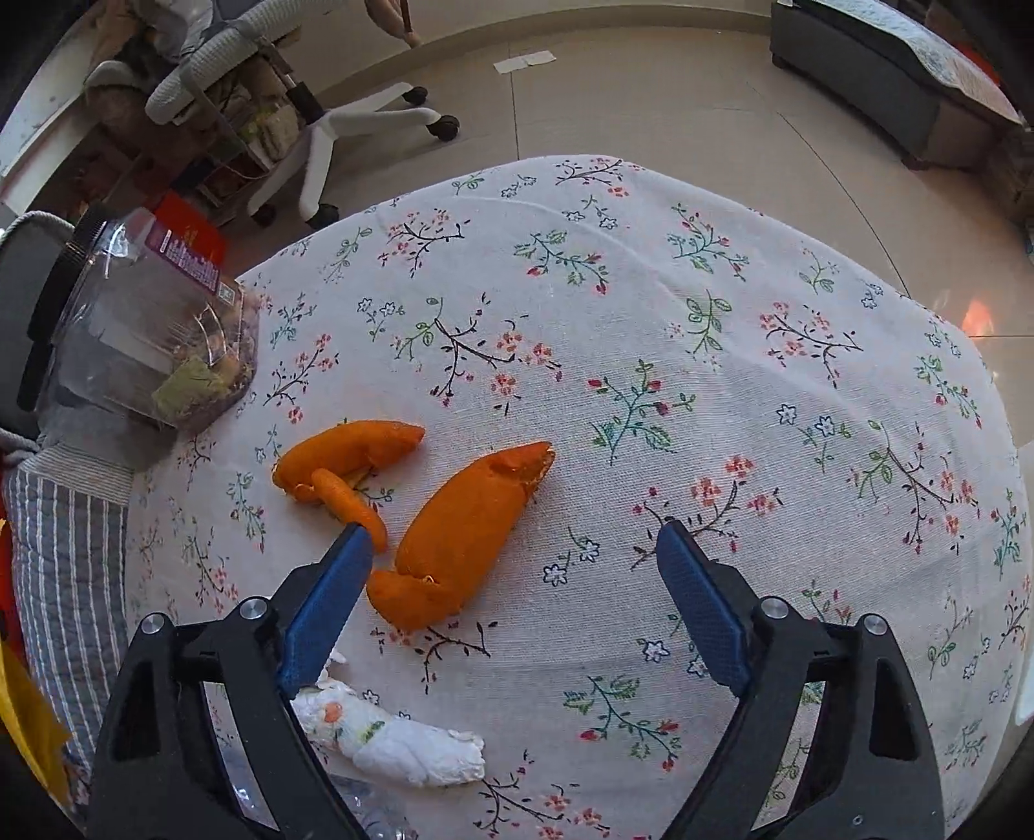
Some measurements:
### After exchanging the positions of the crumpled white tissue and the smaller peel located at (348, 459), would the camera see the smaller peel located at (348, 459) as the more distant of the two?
No

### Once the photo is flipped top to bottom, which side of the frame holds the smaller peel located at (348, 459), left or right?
Left

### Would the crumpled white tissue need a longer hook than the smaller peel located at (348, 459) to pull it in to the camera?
No

